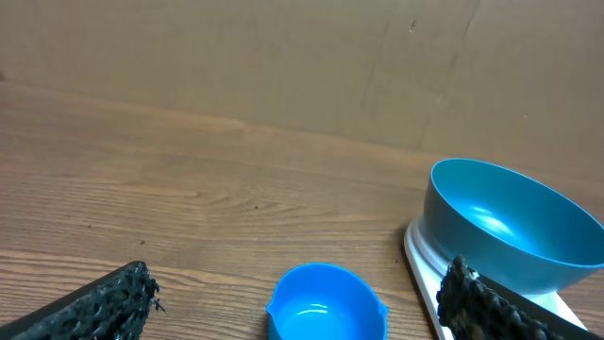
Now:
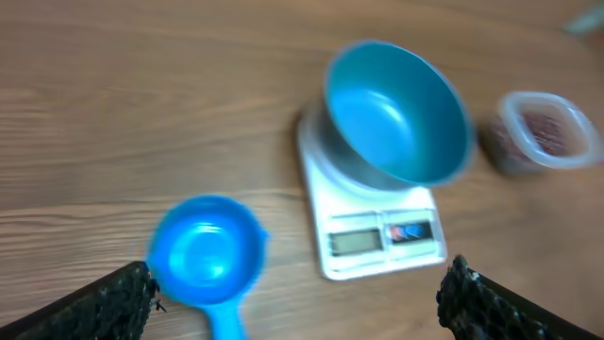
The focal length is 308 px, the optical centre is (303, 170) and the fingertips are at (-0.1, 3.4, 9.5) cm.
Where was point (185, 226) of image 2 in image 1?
[296, 300]
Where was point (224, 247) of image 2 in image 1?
[332, 327]
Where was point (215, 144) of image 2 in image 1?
[327, 243]
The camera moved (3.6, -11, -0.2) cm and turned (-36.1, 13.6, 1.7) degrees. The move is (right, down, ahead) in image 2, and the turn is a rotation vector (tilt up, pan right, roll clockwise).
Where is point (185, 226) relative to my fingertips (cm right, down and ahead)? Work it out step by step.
Same point in image 1: (296, 300)
Lens distortion: small
Without the rotation = (296, 300) rotated by (36.1, -13.6, -1.7) degrees = (222, 99)
Shift in y = 99 - 226 = -127 px
Pixels from centre = 99 - 170 = -71 px
Depth = (focal length * move down - pixels from centre * move ahead) / shift = (308 * (-11) - (-71) * (-0.2)) / (-127) = (-3388 - 14.2) / (-127) = -3402.2 / (-127) = 26.8 cm
Right of the camera = (x - centre x) * depth / focal length = (185 - 303) * 26.8 / 308 = -10.3 cm
Down from the camera = (y - centre y) * depth / focal length = (226 - 170) * 26.8 / 308 = 4.9 cm
From the fingertips = (right, down, depth) - fingertips = (-10.3, 4.9, 26.8) - (-0.1, 3.4, 9.5) = (-10.2, 1.5, 17.3) cm
Between the fingers? no
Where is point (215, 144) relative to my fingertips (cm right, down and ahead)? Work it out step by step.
Same point in image 1: (327, 243)
Lens distortion: small
Without the rotation = (327, 243) rotated by (36.1, -13.6, -1.7) degrees = (249, 40)
Shift in y = 40 - 144 = -104 px
Pixels from centre = 40 - 170 = -130 px
Depth = (focal length * move down - pixels from centre * move ahead) / shift = (308 * (-11) - (-130) * (-0.2)) / (-104) = (-3388 - 26) / (-104) = -3414 / (-104) = 32.8 cm
Right of the camera = (x - centre x) * depth / focal length = (215 - 303) * 32.8 / 308 = -9.4 cm
Down from the camera = (y - centre y) * depth / focal length = (144 - 170) * 32.8 / 308 = -2.8 cm
From the fingertips = (right, down, depth) - fingertips = (-9.4, -2.8, 32.8) - (-0.1, 3.4, 9.5) = (-9.3, -6.2, 23.3) cm
Between the fingers? no
